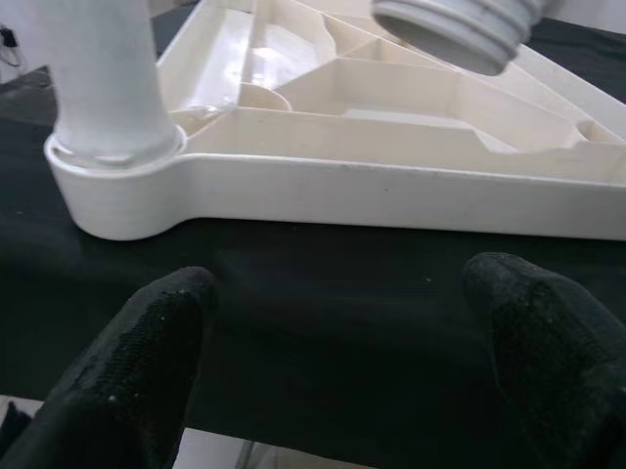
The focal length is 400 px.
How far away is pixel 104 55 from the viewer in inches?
5.27

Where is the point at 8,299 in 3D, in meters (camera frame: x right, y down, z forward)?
(-0.135, 0.028, 0.173)

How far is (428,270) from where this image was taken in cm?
18.9

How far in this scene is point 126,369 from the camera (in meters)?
0.061

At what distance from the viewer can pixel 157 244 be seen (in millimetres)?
179

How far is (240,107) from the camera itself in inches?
8.23

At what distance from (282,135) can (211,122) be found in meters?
0.039

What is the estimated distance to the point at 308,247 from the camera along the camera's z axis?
191 mm

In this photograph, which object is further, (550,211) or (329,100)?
(329,100)

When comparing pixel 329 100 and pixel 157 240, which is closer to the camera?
pixel 157 240

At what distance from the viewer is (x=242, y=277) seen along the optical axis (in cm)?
17.2

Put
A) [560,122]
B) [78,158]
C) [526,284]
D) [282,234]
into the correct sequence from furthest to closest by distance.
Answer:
[560,122] → [282,234] → [78,158] → [526,284]

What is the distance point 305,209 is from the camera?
192 mm

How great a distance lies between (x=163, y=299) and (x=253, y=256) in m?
0.106

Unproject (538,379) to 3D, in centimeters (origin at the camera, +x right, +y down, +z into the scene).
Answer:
(3.9, 2.6, 7.1)

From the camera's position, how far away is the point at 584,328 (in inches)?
2.50

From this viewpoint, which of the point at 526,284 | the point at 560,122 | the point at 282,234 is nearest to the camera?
the point at 526,284

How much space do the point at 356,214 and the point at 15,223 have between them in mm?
156

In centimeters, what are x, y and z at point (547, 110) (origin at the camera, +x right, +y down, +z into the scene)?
(16.8, -9.0, 29.0)

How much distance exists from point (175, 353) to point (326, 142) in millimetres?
170

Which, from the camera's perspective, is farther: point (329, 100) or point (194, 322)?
point (329, 100)

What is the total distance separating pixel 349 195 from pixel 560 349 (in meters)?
0.131

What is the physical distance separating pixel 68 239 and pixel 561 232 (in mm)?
246
